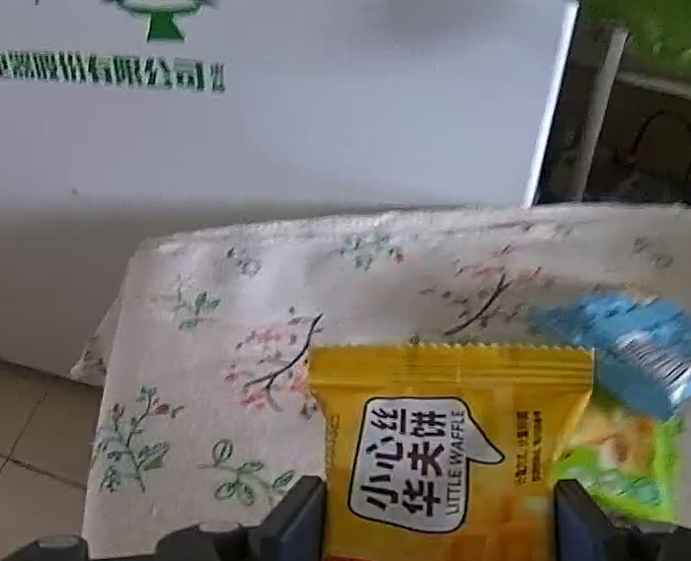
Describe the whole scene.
A dark gripper is around a yellow snack packet above a surface covered with a floral cloth. A blue packet and a green packet lie to the right. Behind them is a large white panel with green Chinese lettering, and some tiled floor shows at the left.

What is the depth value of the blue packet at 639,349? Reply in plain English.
The depth at the blue packet at 639,349 is 9.9 inches.

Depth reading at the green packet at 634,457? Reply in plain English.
From the lens, the green packet at 634,457 is about 9.1 inches away.

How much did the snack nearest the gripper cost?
Can't tell from the photo.

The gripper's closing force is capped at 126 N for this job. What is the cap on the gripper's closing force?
126 N

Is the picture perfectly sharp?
No, it's somewhat soft and blurry.

